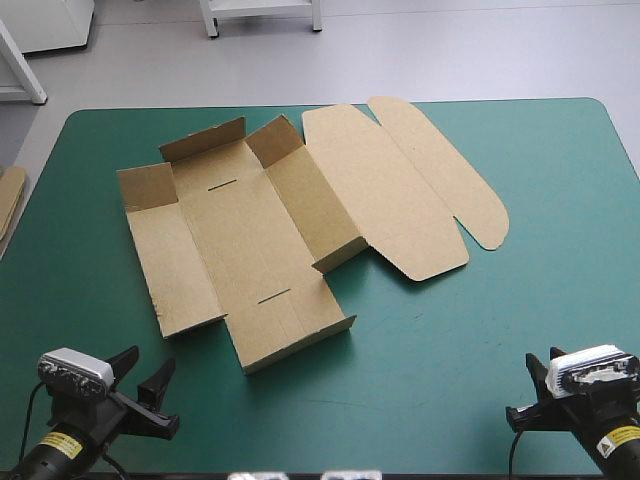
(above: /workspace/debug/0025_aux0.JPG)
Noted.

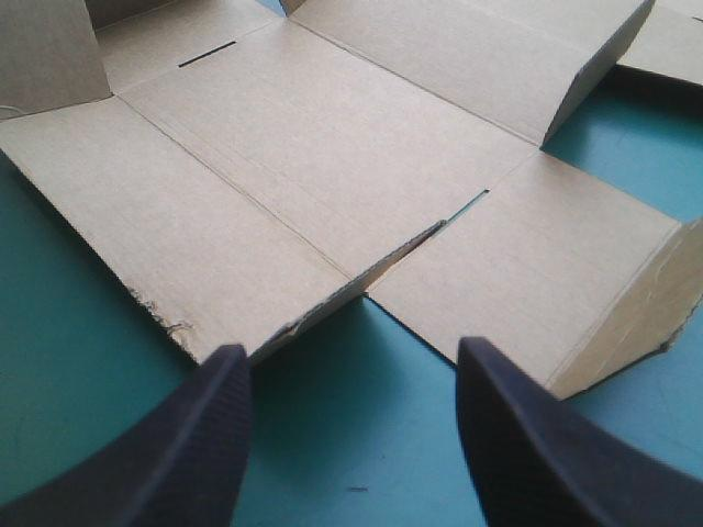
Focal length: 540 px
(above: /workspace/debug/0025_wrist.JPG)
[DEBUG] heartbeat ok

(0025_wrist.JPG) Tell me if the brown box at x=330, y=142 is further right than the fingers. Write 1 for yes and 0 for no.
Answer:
0
